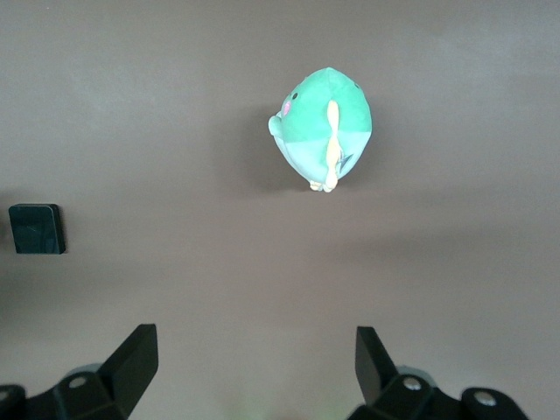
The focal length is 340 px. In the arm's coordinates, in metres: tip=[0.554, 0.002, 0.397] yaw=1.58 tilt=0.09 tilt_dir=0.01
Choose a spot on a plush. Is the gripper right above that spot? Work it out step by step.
Plush: at (321, 127)
Going straight down, the gripper lands at: (273, 197)
Gap right in the picture ≈ 0.055 m
Gap up in the picture ≈ 0.104 m
Picture right, in the arm's axes = (cos(yaw), sin(yaw)) = (cos(1.58), sin(1.58)) = (-0.009, 1.000)
Picture up, in the arm's axes = (-sin(yaw), cos(yaw)) = (-1.000, -0.009)
Move = gap right × picture right + gap up × picture up = 0.055 × (-0.009, 1.000) + 0.104 × (-1.000, -0.009) = (-0.104, 0.054) m
New position = tip + move = (0.554, 0.002) + (-0.104, 0.054) = (0.450, 0.056) m
Length of the move = √((-0.104)² + 0.054²) = 0.117 m
Lined up (within 0.02 m)? 0.117 ≥ 0.02, so no
